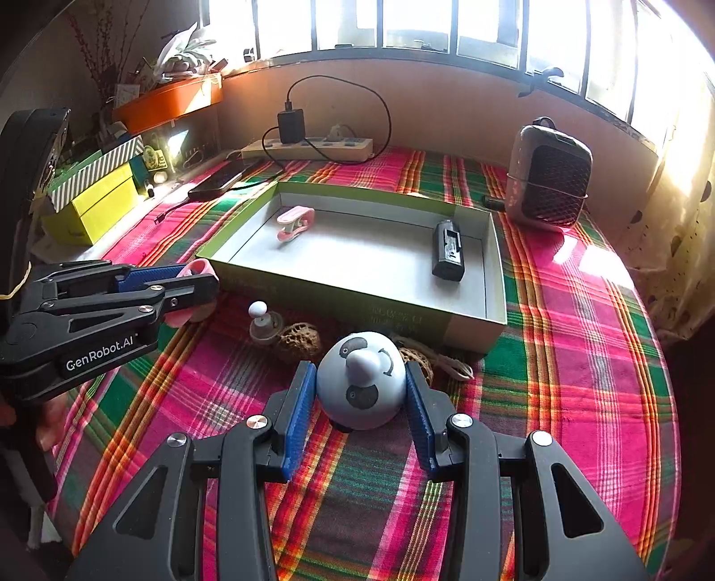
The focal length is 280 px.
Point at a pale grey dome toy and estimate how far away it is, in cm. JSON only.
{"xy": [362, 393], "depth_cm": 10.3}
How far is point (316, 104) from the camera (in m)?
0.469
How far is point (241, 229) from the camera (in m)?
0.252
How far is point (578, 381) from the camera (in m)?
0.155
